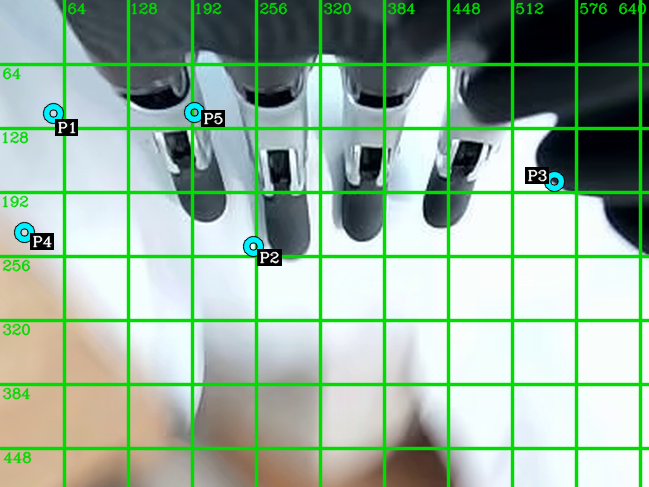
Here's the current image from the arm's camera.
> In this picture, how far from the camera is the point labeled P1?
7 inches.
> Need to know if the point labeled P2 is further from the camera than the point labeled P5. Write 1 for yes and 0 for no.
1
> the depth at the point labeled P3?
3 inches.
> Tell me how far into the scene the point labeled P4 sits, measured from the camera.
7 inches.
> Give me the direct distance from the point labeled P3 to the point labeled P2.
5 inches.
